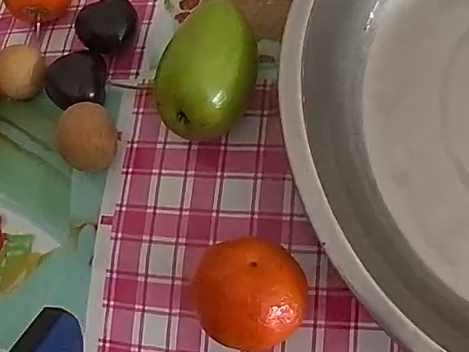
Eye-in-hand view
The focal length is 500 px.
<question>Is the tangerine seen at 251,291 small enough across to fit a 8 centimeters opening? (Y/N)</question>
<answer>Y</answer>
